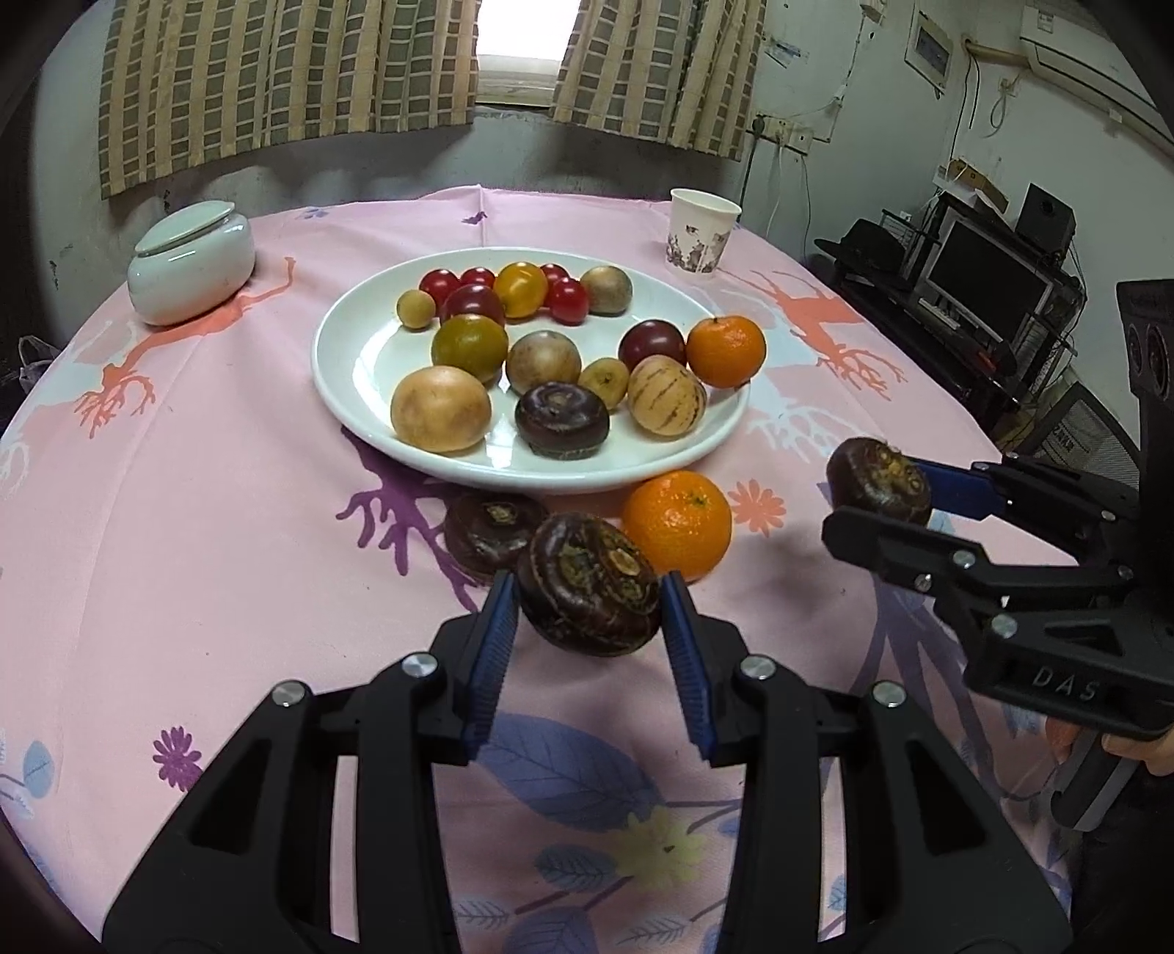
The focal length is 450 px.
width across the dark purple fruit at pixel x=588, y=591 - 3.9 centimeters
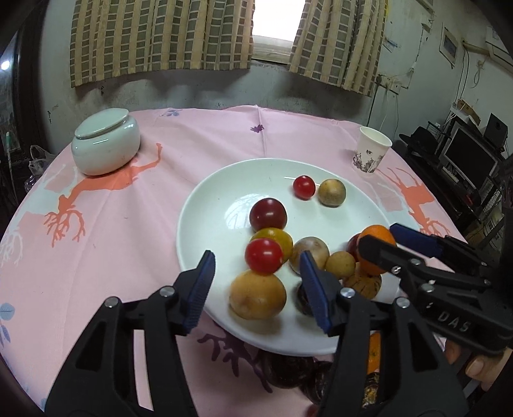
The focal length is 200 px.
width across the small red tomato at pixel x=264, y=255 - 2.9 centimeters
